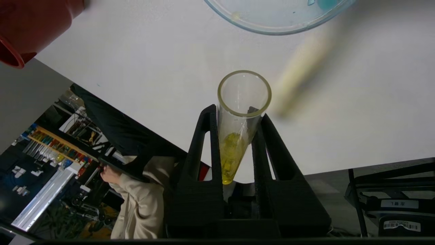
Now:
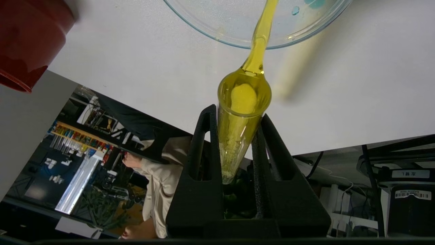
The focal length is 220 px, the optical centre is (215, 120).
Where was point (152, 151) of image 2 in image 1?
[133, 168]
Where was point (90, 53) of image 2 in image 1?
[92, 46]
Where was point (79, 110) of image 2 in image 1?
[62, 119]
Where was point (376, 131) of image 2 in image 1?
[369, 152]
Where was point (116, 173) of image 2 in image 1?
[89, 190]
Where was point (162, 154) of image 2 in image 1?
[143, 172]
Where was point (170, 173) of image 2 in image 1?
[149, 193]
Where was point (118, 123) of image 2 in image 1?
[102, 136]
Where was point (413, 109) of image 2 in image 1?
[408, 127]
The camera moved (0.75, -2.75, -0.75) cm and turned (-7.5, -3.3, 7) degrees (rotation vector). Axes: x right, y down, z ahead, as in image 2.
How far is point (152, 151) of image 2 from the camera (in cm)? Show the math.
Match in image 1: (133, 168)
Lens distortion: small
Without the rotation = (133, 168) rotated by (7.5, 3.3, -7) degrees = (153, 146)
Parallax in y = 146 - 151 = -5 px, too small to triangulate
Depth ≈ 105.2 cm
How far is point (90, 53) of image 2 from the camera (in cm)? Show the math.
Match in image 1: (92, 46)
Lens distortion: small
Without the rotation = (92, 46) rotated by (7.5, 3.3, -7) degrees = (93, 31)
Parallax in y = 31 - 53 = -22 px
Pixels from centre = 31 - 120 = -89 px
Depth = (focal length * move down - pixels from centre * move ahead) / parallax = (220 * (-2.75) - (-89) * (-0.75)) / (-22) = (-605 - 66.75) / (-22) = -671.75 / (-22) = 30.5 cm
